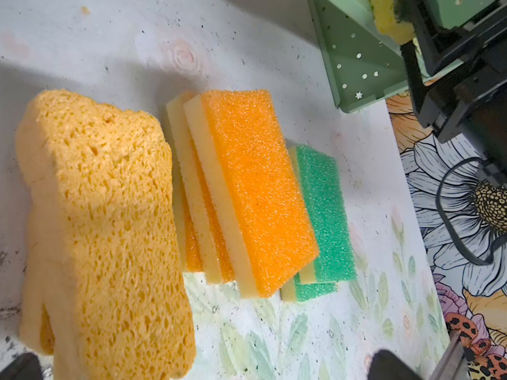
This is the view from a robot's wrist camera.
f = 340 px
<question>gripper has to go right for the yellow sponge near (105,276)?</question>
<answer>No</answer>
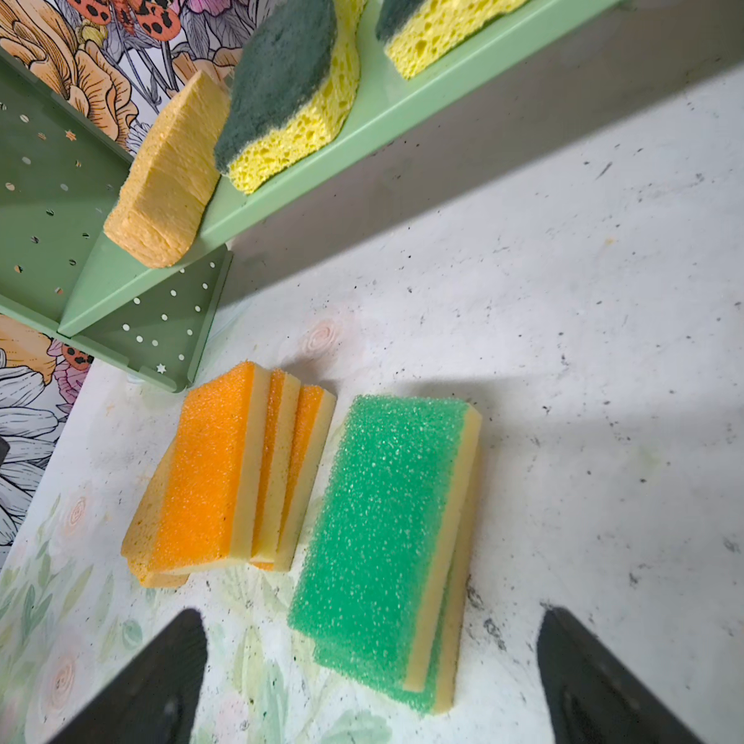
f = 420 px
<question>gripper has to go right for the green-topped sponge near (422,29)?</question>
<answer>Yes</answer>
